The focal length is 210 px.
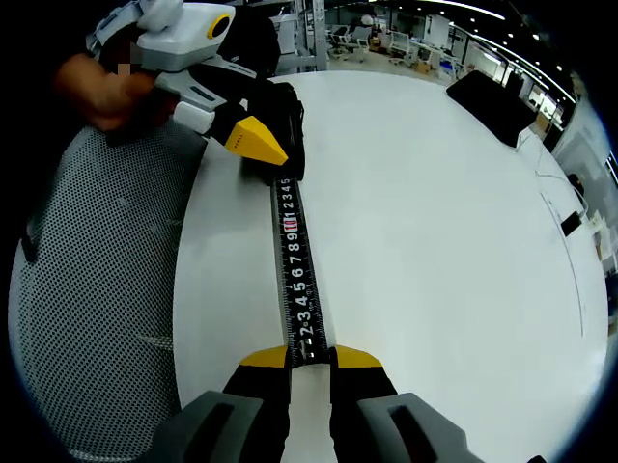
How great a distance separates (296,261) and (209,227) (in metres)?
0.10

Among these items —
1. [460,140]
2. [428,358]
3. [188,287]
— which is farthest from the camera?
[460,140]

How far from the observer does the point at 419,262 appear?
14.6 cm

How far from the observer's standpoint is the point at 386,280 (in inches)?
5.58

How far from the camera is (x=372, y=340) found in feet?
0.40

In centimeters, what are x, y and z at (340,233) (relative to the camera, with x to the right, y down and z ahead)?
(2.4, -0.9, 16.0)

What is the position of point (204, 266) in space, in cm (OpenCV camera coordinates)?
(-8.7, 1.8, 15.2)

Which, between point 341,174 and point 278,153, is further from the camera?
point 341,174

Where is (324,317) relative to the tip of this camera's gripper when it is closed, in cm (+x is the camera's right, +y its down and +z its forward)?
(0.6, -1.2, 0.7)

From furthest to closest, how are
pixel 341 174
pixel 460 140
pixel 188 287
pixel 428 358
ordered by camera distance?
pixel 460 140, pixel 341 174, pixel 188 287, pixel 428 358

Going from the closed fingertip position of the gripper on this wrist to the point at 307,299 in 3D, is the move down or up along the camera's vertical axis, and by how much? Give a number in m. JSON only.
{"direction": "up", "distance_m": 0.030}

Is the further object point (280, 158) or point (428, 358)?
point (280, 158)

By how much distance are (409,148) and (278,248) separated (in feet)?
0.66

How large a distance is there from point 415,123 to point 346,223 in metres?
0.22

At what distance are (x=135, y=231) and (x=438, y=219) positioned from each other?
0.29 metres

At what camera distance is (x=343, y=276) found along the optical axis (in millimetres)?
145

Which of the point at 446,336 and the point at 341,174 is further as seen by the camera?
the point at 341,174

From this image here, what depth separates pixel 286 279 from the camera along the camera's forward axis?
0.12 meters

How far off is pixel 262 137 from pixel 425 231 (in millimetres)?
155

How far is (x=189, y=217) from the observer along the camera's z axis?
0.575ft

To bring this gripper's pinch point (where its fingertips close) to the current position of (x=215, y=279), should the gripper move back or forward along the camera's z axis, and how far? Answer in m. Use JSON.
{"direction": "forward", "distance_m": 0.021}

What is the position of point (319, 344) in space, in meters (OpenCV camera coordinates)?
(0.005, 0.056, 0.105)

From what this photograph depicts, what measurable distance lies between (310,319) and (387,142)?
219 mm

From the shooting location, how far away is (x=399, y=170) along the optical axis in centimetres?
19.2

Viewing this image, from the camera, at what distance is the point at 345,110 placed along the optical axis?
0.828ft

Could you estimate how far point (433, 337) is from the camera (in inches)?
4.72

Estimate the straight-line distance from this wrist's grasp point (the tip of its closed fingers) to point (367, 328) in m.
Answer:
0.04
